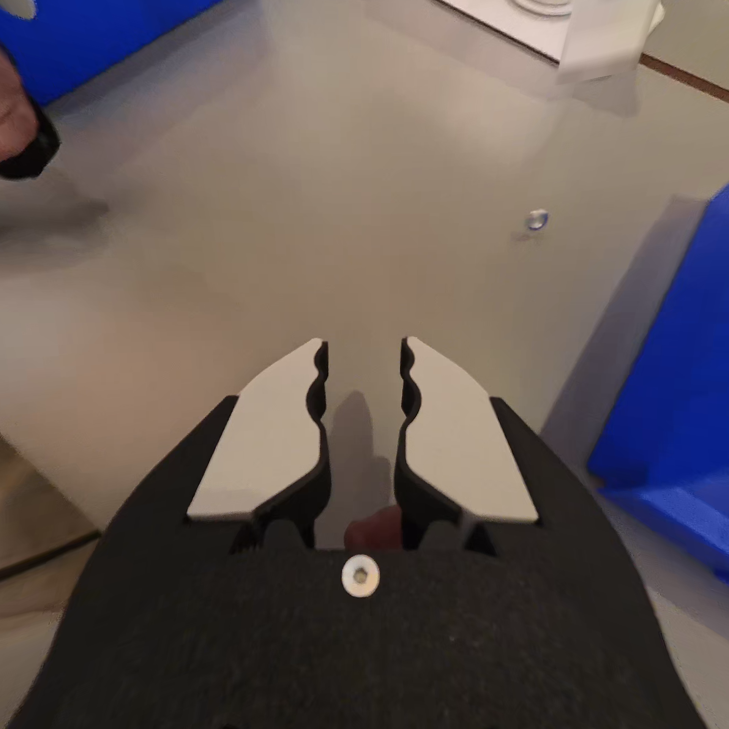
At what distance from the camera does point [456, 262] appear?
a. 428 mm b. 228 mm

b

How far does point [105, 295] lie from the point of view of this shot?
a. 208 mm b. 31 mm c. 59 mm d. 111 mm

a

How far from the camera would you say point [65, 17] is?
a. 235 mm b. 1104 mm c. 510 mm

a

Could you tell me how far apart point [65, 17] and point [2, 291] really are?
a. 109 mm b. 220 mm

b

